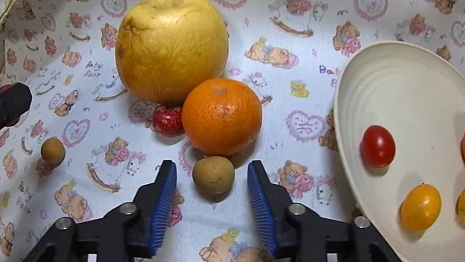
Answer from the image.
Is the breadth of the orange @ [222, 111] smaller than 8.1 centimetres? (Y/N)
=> Y
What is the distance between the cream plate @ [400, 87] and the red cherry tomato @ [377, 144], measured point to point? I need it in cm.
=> 8 centimetres
